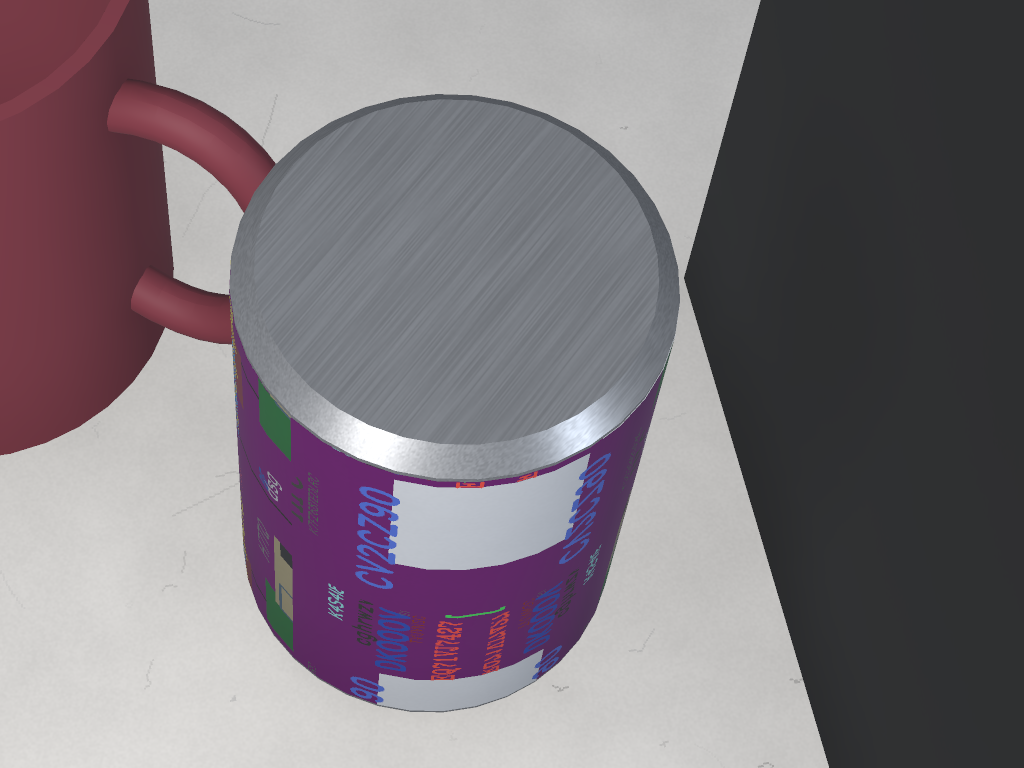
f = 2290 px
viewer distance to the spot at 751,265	45 centimetres.
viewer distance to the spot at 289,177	38 centimetres.
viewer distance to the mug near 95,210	42 centimetres.
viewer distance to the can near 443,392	36 centimetres.
